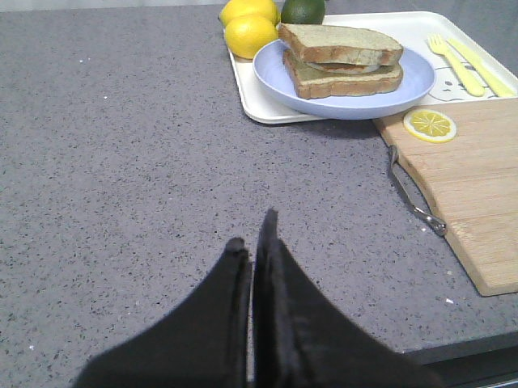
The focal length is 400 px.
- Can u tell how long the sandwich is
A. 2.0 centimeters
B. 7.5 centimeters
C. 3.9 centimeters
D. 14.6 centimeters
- D
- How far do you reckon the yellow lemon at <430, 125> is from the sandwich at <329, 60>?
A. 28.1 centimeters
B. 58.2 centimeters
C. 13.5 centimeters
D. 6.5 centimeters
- C
